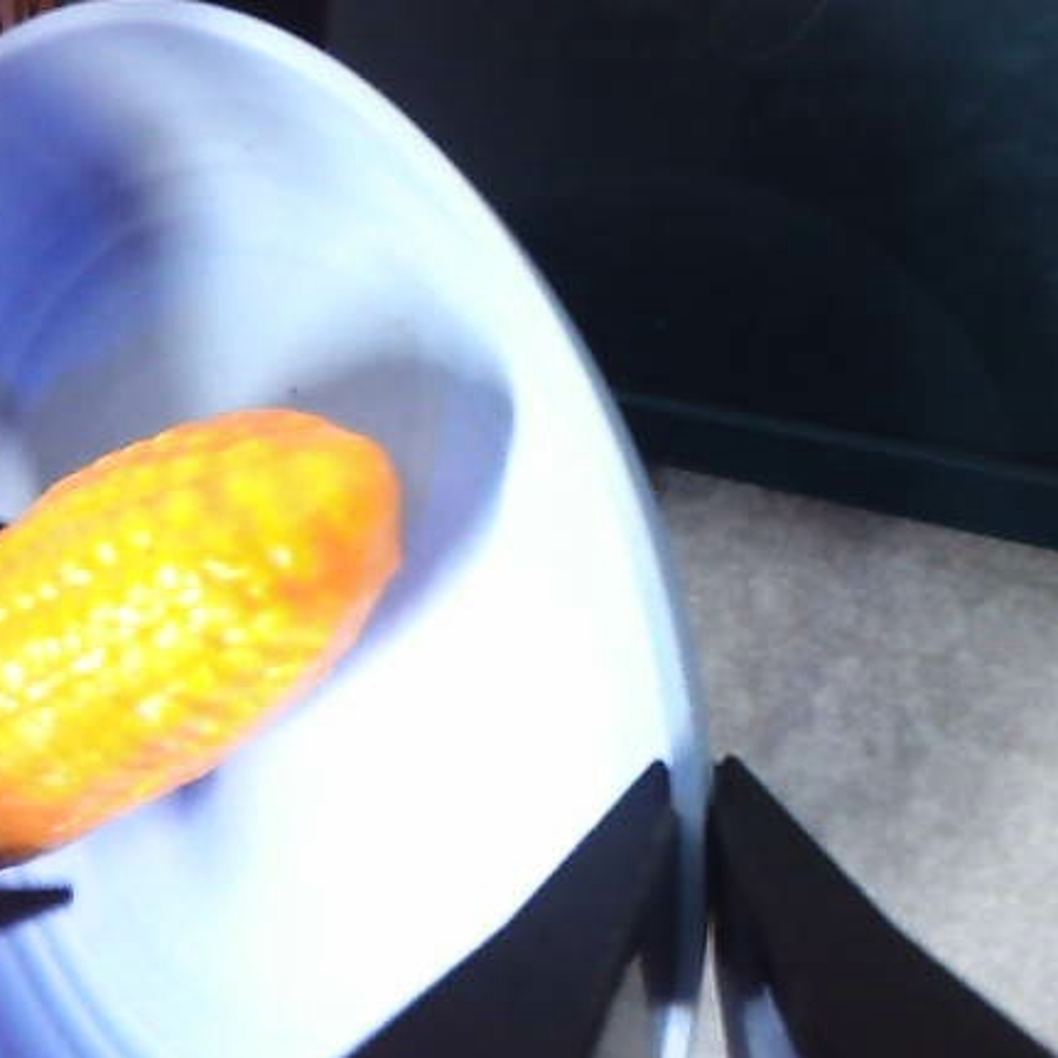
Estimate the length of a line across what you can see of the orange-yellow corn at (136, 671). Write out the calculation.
True size ≈ 4.2 cm
Edges: (47, 491), (190, 779)
Size in the image = √((190 - 47)² + (779 - 491)²) = 322 px
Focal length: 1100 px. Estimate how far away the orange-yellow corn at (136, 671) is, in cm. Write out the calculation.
Depth = focal length × true size / size in the image = 1100 × 4.2 / 322 = 14.3 cm
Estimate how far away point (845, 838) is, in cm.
18.7
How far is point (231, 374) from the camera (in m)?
0.166
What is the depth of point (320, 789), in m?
0.170
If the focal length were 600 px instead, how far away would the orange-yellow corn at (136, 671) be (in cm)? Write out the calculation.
Depth = focal length × true size / size in the image = 600 × 4.2 / 322 = 7.8 cm
